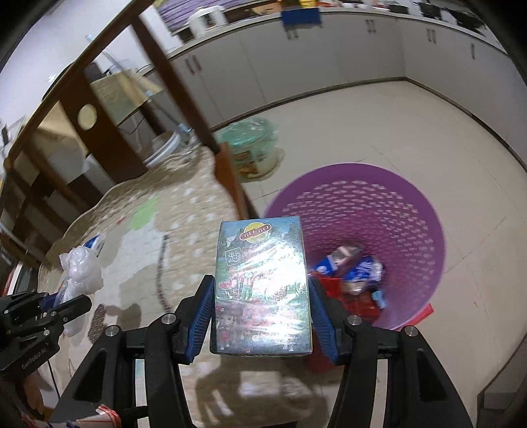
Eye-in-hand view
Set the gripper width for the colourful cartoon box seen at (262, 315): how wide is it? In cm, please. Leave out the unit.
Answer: 5.1
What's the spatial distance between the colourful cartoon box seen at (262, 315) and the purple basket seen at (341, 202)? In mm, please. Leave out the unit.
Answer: 244
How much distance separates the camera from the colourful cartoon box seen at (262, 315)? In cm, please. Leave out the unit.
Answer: 9.7
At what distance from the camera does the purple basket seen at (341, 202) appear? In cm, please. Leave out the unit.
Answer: 29.1
